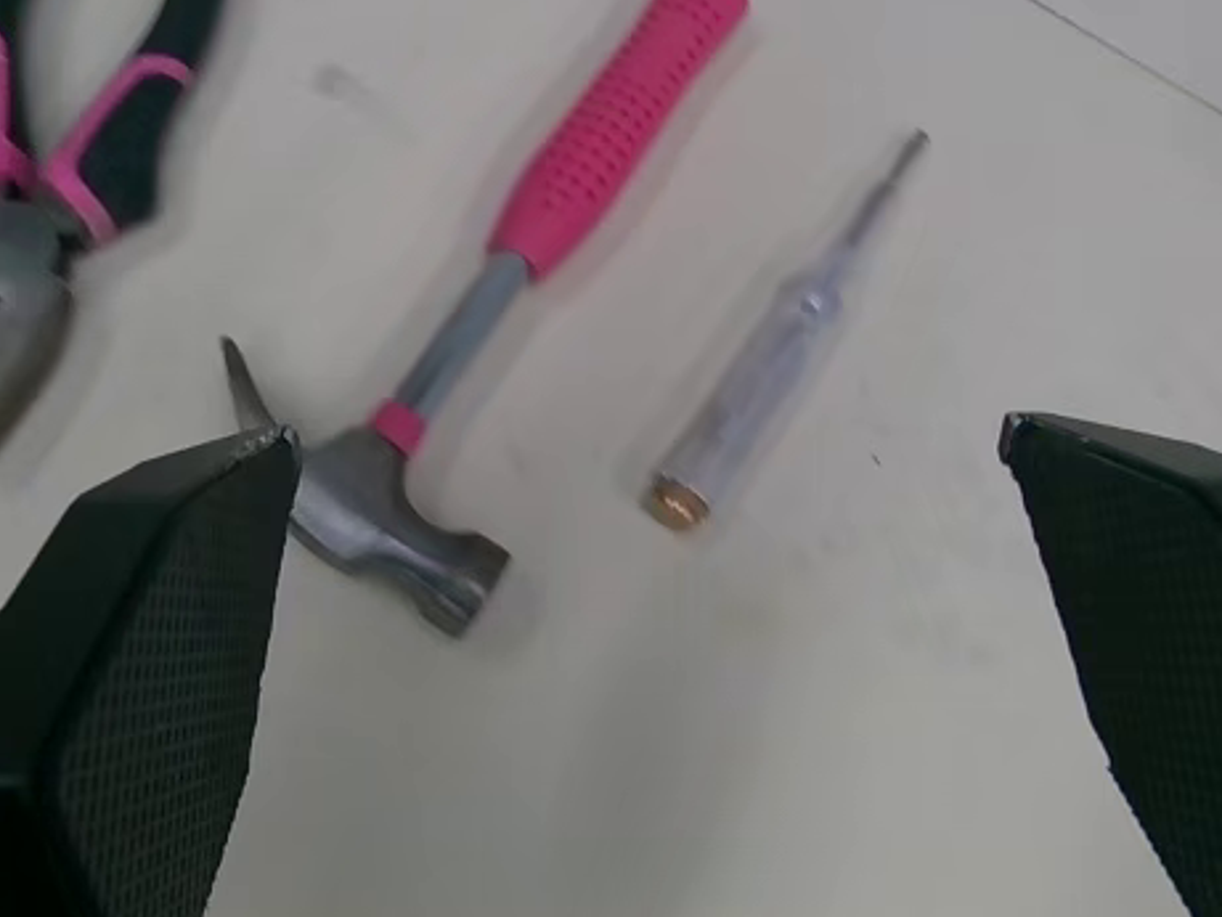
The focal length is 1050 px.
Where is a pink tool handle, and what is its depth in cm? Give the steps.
Location: (579, 170)
Edge pixels: (583, 94), (653, 143)
Size in the image = sqrt((653 - 583)**2 + (143 - 94)**2) = 85 px
True size ~ 2.1 cm
Distance = focal length * true size / size in the image = 1050 * 2.1 / 85 = 25.9 cm
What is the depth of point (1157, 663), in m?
0.078
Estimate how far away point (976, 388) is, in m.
0.248
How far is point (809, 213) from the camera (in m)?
0.259
